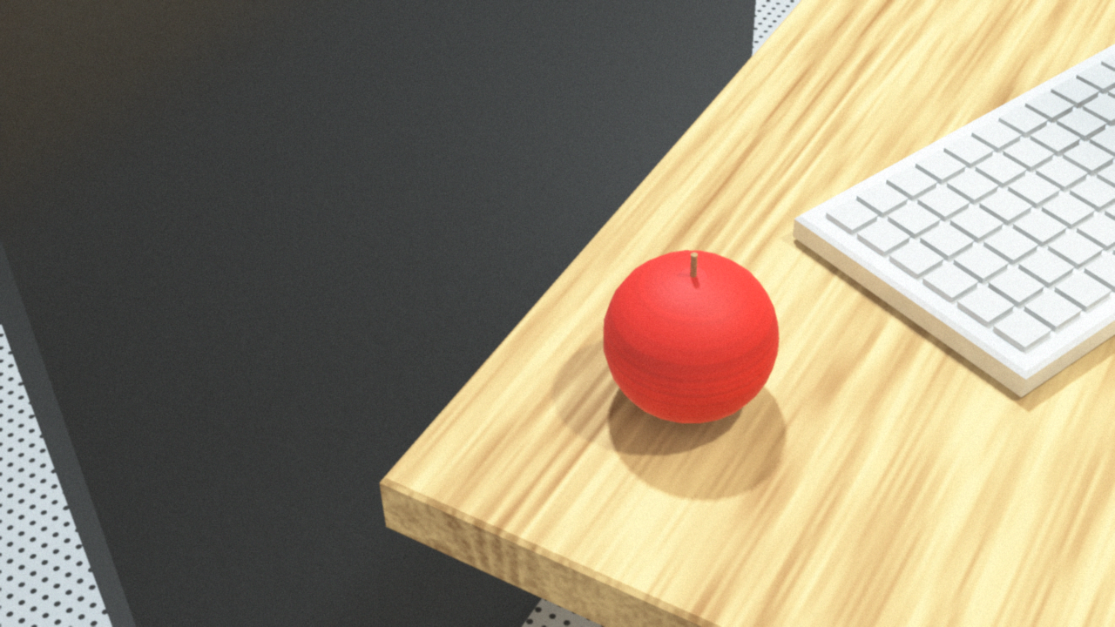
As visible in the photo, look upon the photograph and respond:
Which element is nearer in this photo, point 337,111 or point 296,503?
point 337,111

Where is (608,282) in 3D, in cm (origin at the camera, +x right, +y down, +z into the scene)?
(2.2, -1.4, 66.7)

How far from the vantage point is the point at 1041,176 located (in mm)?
691

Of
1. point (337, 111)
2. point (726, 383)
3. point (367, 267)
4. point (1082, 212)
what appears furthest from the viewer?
point (367, 267)

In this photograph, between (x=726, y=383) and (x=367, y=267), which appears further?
(x=367, y=267)

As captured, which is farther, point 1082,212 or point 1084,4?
point 1084,4

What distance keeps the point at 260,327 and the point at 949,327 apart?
1.153ft

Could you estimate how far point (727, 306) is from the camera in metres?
0.57

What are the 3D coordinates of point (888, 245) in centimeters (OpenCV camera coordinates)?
(14.2, -2.9, 65.5)

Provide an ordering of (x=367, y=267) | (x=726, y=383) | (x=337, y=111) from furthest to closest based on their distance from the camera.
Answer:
1. (x=367, y=267)
2. (x=337, y=111)
3. (x=726, y=383)

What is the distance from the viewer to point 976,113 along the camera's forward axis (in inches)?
29.69

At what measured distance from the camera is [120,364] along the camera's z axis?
0.69 metres

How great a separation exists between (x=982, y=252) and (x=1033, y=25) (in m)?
0.22

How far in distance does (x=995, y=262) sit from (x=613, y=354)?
18.0 centimetres

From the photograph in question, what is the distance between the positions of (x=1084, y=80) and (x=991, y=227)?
0.13 meters

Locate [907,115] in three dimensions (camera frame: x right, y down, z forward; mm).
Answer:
(173, -98, 755)

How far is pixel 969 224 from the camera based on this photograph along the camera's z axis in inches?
26.14

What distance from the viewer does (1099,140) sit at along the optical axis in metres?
0.71

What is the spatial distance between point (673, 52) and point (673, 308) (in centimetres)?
62.0

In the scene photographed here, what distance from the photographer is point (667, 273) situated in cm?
57.6

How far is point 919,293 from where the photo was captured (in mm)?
636

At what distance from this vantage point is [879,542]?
557mm

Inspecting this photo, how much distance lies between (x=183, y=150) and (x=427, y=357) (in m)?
0.31
